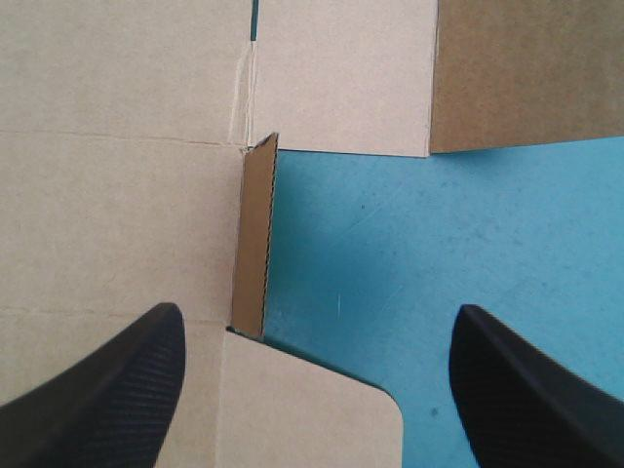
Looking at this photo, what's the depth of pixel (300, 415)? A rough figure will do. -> 27 cm
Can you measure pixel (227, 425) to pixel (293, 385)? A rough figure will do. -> 4 cm
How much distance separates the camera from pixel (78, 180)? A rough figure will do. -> 28 cm
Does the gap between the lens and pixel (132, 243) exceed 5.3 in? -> yes
